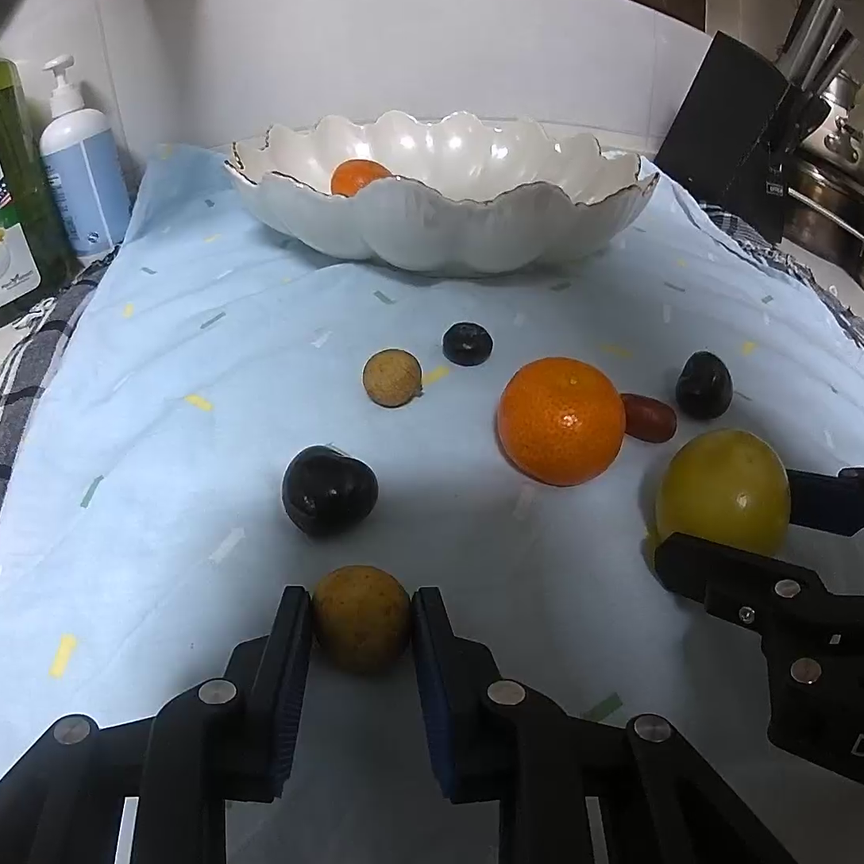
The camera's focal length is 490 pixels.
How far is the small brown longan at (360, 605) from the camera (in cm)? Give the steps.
Physical size ≈ 2.7 cm
Edges: (359, 565), (362, 673)
Size in pixels = sqrt((362 - 359)^2 + (673 - 565)^2) = 108 px
Distance from the camera = focal length * physical size / size in pixels = 490 * 2.7 / 108 = 12.2 cm
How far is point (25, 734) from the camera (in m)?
0.106
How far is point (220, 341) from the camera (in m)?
0.224
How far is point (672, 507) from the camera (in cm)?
12.6
